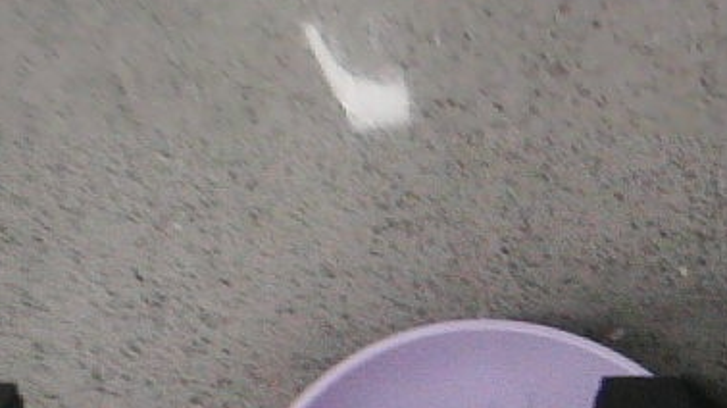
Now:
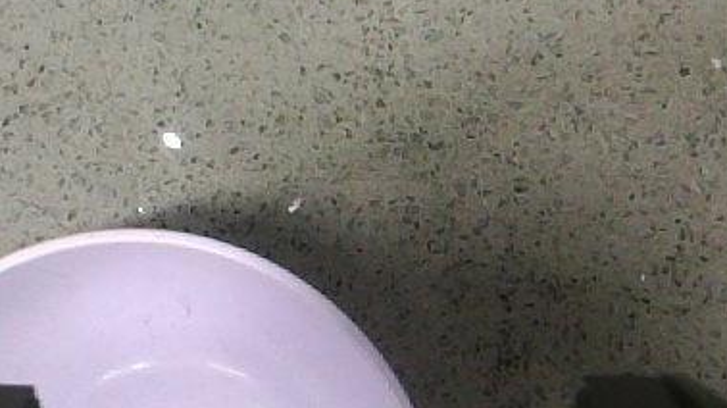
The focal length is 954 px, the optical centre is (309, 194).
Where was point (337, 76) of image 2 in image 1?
[664, 233]
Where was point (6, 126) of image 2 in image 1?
[376, 234]
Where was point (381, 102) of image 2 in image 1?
[702, 261]
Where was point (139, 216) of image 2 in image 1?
hidden
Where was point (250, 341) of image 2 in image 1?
out of view
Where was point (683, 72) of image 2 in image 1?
out of view
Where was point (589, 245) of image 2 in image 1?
out of view
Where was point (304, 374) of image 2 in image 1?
out of view
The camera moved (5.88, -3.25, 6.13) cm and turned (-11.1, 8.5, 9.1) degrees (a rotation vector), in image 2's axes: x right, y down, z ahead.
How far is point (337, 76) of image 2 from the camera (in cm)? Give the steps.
Match in image 1: (664, 233)
Lens distortion: small
With the camera's turn undone = (664, 233) rotated by (11.1, -8.5, -9.1) degrees = (502, 5)
Parallax in x = 502 - 337 = 165 px
Pixels from centre = 502 - 309 = 193 px
Depth = (focal length * move right - pixels from centre * move ahead) / parallax = (954 * 5.88 - 193 * 6.13) / 165 = (5609.52 - 1183.09) / 165 = 4426.43 / 165 = 26.8 cm
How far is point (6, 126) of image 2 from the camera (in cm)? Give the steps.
Match in image 1: (376, 234)
Lens distortion: small
With the camera's turn undone = (376, 234) rotated by (11.1, -8.5, -9.1) degrees = (225, 49)
Parallax in x = 225 - 6 = 219 px
Pixels from centre = 225 - 309 = -84 px
Depth = (focal length * move right - pixels from centre * move ahead) / parallax = (954 * 5.88 - (-84) * 6.13) / 219 = (5609.52 - (-514.92)) / 219 = 6124.44 / 219 = 28.0 cm
